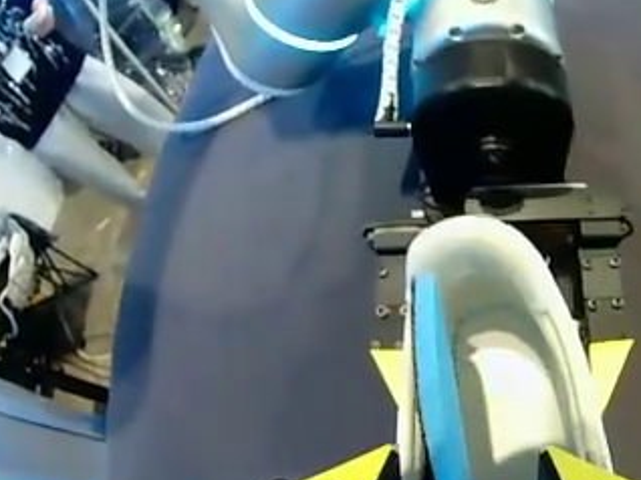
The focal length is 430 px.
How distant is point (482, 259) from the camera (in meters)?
0.116

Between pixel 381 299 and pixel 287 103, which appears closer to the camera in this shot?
pixel 381 299

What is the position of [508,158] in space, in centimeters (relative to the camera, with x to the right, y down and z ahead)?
(7.4, -3.5, 15.8)

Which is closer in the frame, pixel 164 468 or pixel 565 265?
pixel 565 265

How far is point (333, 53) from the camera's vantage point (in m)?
0.310

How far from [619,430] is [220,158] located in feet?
1.335

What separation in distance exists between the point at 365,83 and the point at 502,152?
0.250m

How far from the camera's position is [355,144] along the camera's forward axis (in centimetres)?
34.0

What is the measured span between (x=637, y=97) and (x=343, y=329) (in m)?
0.276

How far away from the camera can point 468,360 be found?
0.126m

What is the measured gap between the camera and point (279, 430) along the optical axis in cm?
25.2

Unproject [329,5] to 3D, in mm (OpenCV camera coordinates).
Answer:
(-6, -153, 252)

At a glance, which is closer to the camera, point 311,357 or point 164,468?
point 311,357

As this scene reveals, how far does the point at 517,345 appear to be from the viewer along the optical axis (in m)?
0.120

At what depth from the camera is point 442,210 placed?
0.207 metres

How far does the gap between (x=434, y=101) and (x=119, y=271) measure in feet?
6.560

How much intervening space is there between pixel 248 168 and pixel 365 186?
0.131 metres

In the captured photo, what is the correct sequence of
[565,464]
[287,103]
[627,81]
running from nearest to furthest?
1. [565,464]
2. [627,81]
3. [287,103]

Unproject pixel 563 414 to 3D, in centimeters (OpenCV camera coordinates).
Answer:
(7.3, 5.5, 10.8)

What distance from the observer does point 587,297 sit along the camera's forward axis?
0.160 meters

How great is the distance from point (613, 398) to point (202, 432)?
0.271m

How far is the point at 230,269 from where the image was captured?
0.338 metres

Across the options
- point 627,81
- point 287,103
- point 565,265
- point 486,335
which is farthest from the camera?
point 287,103
